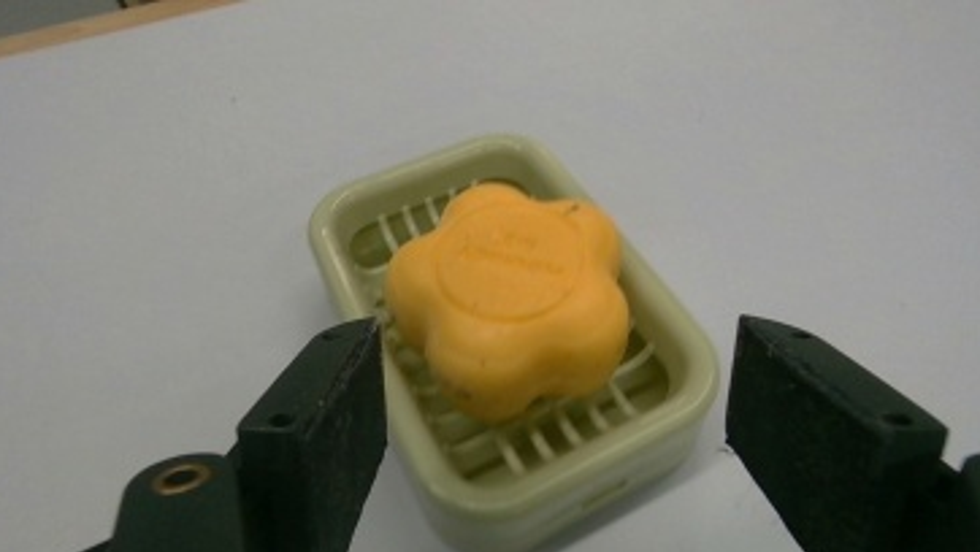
How far should the jaws open to grab the yellow flower-shaped soap bar at <504, 299>? Roughly is fine.
Close to 2 inches.

What distance separates the yellow flower-shaped soap bar at <504, 299> from the camera? Roughly is fine.
The yellow flower-shaped soap bar at <504, 299> sits about 6 inches away.

The yellow flower-shaped soap bar at <504, 299> and the pale green slatted soap dish at <502, 510>: distance? Roughly is fine.
Roughly 2 inches.

distance camera the pale green slatted soap dish at <502, 510>
Roughly is fine.
Roughly 5 inches.

